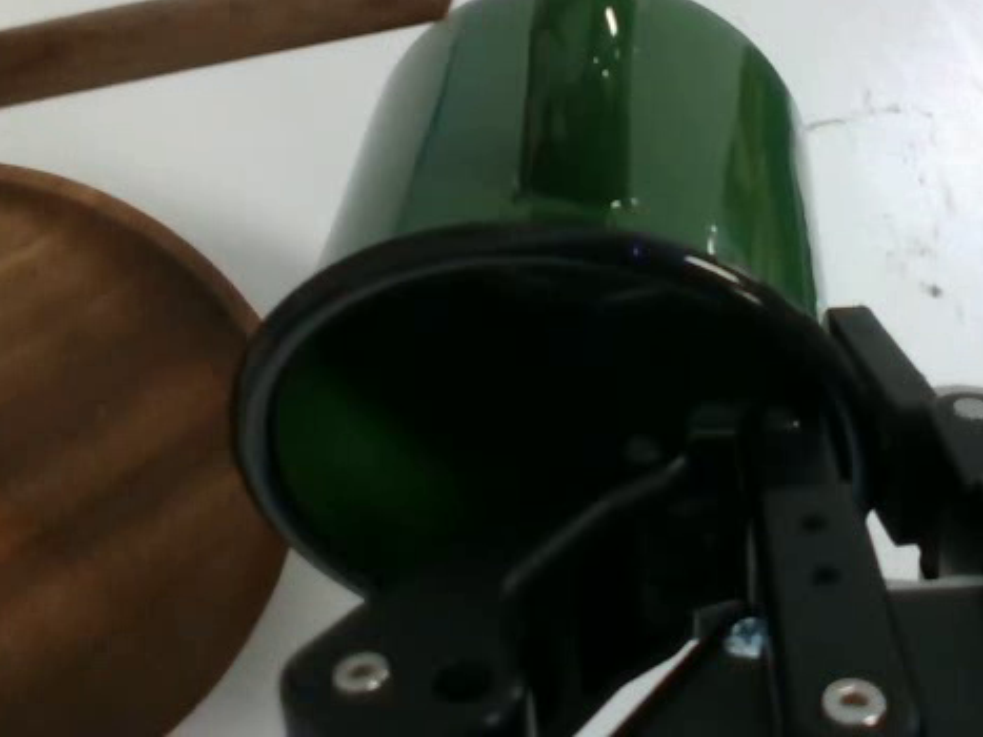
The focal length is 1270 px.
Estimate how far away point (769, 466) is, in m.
0.14
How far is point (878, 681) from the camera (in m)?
0.10
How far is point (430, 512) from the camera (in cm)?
20.1
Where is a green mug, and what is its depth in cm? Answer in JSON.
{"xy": [567, 262], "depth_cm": 14.8}
